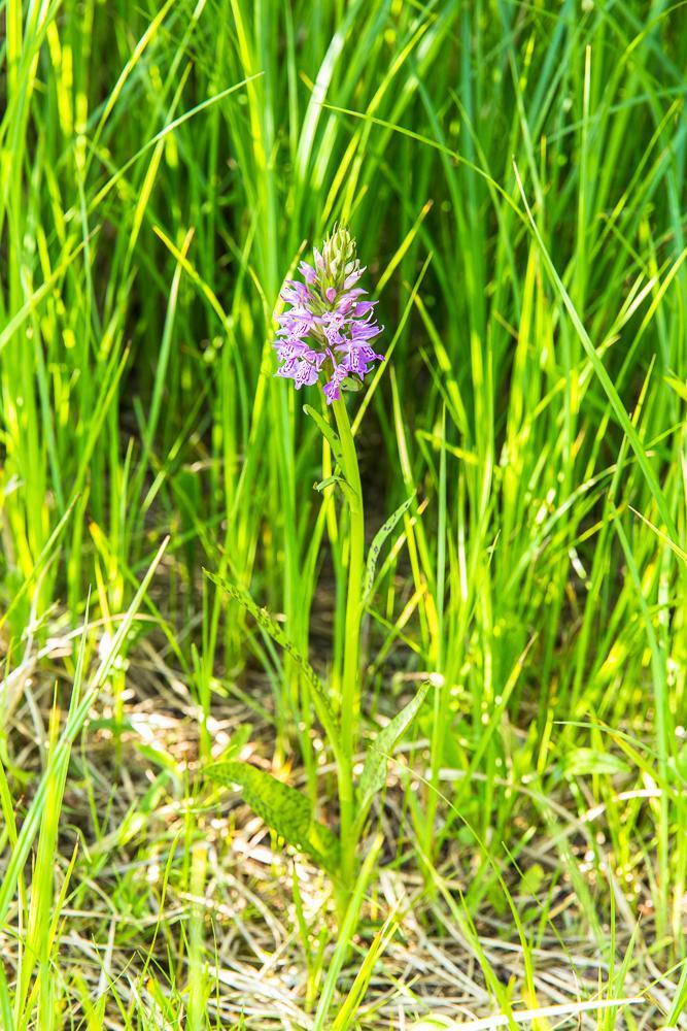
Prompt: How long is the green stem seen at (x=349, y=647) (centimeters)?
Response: ~18.9cm

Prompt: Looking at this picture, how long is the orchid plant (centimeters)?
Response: ~25.0cm

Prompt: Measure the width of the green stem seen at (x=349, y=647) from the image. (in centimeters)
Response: ~0.5cm

